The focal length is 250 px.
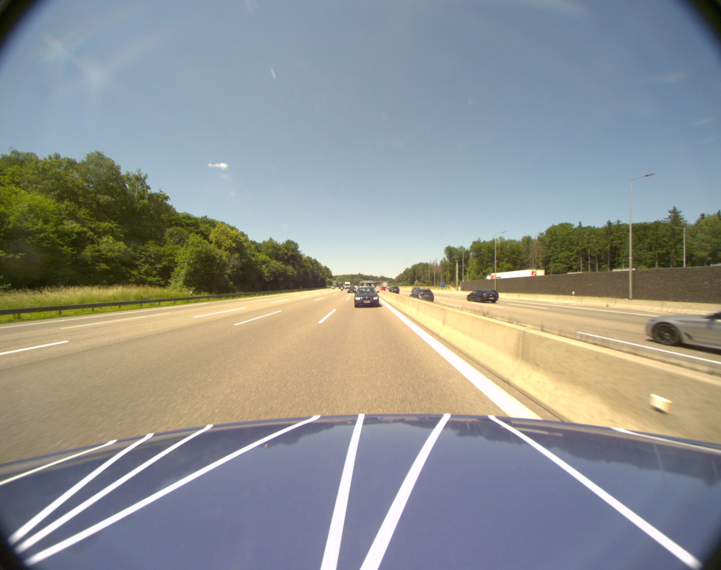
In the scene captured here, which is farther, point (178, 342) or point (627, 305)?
point (627, 305)

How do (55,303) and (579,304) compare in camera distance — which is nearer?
(55,303)

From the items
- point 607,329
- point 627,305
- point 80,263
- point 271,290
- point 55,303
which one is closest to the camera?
point 607,329

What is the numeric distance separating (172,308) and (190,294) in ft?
43.4

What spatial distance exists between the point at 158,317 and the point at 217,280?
98.2 ft

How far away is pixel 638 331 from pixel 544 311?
858 cm

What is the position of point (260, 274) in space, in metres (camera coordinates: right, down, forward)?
(-23.60, -3.01, 58.81)

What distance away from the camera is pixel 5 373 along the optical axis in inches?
212

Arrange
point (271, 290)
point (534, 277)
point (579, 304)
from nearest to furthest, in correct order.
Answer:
point (579, 304) → point (534, 277) → point (271, 290)

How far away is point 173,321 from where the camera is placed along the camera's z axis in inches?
535

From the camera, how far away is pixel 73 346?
7.94m

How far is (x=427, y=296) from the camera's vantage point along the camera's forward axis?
889 inches

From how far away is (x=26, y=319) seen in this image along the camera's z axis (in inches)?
620

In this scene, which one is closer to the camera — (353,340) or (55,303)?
(353,340)

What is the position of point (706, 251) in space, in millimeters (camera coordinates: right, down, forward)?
(102898, -10790, 75694)

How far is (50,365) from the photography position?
19.3 feet

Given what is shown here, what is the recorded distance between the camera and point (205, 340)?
26.8 ft

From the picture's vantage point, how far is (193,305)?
2579cm

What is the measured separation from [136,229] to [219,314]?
42761 mm

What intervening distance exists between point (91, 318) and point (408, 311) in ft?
65.8

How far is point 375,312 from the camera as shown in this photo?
14.8 meters

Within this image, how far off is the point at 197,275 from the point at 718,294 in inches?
2151

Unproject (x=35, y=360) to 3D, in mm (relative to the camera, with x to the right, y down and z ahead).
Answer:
(-8313, 1834, 6453)
